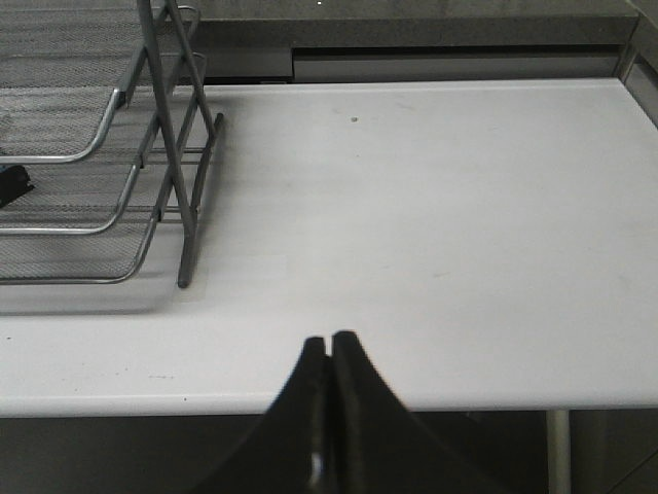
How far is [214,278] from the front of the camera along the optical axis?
1.614 ft

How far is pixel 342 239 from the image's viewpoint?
52.6cm

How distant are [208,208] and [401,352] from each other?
0.869ft

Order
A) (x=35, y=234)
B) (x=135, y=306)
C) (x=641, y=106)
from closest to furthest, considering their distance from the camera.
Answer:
(x=35, y=234) → (x=135, y=306) → (x=641, y=106)

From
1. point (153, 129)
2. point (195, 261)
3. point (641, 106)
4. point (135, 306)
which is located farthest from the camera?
point (641, 106)

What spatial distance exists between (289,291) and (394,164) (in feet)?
0.734

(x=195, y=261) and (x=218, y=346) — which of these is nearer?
(x=218, y=346)

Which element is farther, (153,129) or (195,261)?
(195,261)

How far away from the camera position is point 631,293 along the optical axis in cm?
47.4

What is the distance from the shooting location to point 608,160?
610 millimetres

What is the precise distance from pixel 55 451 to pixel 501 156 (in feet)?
3.544

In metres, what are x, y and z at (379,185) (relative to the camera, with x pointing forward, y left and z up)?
(0.584, -0.063, 0.057)

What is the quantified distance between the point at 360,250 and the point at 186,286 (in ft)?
0.571

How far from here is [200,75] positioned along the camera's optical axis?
0.603 metres

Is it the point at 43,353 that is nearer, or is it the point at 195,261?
the point at 43,353

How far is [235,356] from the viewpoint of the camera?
1.423 feet

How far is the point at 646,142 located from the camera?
24.94 inches

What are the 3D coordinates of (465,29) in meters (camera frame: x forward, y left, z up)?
(0.670, -0.183, 0.270)

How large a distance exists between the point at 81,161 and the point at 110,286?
165 mm

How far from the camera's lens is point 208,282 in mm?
488

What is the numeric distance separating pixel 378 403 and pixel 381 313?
1.266 ft

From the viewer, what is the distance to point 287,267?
501 mm

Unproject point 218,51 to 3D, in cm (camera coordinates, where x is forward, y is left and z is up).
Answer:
(69.4, 14.6, 24.9)
